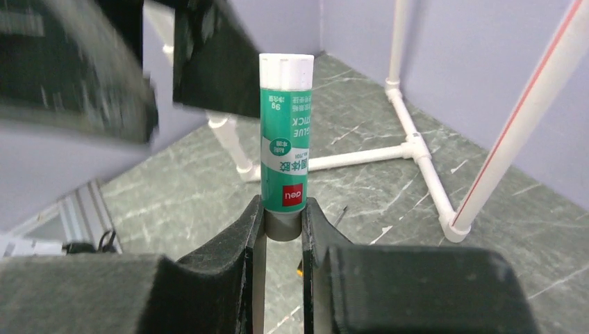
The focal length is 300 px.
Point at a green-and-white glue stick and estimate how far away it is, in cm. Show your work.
Position in the image: (285, 132)
Endpoints: (286, 54), (286, 240)
Size in pixels = 240 - 54 = 186 px
True size ≈ 7.4 cm
Depth = focal length × true size / size in pixels = 300 × 7.4 / 186 = 11.9 cm
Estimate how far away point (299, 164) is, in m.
0.116
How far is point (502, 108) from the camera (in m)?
0.555
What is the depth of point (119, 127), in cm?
6.9
